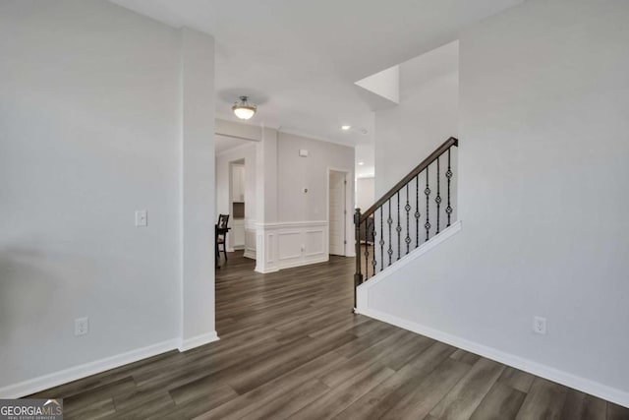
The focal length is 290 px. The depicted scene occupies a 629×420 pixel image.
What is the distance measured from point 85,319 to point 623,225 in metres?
3.58

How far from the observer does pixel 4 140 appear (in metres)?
1.75

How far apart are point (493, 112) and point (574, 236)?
1064mm

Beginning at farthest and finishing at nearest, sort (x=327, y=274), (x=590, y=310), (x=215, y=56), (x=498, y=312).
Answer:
(x=327, y=274)
(x=215, y=56)
(x=498, y=312)
(x=590, y=310)

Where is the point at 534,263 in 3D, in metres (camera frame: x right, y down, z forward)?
(1.59, 0.38, 2.08)

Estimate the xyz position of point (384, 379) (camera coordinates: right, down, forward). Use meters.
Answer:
(0.48, 1.17, 1.98)

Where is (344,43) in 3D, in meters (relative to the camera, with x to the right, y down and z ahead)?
(0.28, -1.54, 2.66)

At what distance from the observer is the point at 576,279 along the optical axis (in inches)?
75.7

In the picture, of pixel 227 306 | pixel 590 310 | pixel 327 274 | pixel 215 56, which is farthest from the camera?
pixel 327 274

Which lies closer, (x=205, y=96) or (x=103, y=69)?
(x=103, y=69)

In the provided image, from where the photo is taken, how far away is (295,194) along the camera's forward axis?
19.0ft

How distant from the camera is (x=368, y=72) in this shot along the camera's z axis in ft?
10.6

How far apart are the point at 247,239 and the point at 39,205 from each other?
5.05 metres

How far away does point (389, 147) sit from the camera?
4137 millimetres

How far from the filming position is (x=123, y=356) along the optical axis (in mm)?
2176

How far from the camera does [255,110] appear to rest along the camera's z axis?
3805 mm

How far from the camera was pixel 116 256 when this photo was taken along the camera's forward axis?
2.16 m

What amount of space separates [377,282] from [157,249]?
2124 mm

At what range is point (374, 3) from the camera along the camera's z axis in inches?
84.7

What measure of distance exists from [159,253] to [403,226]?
116 inches

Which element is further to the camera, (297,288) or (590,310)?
(297,288)

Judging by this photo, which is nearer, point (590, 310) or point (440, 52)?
point (590, 310)

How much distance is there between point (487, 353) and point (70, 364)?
3056 mm
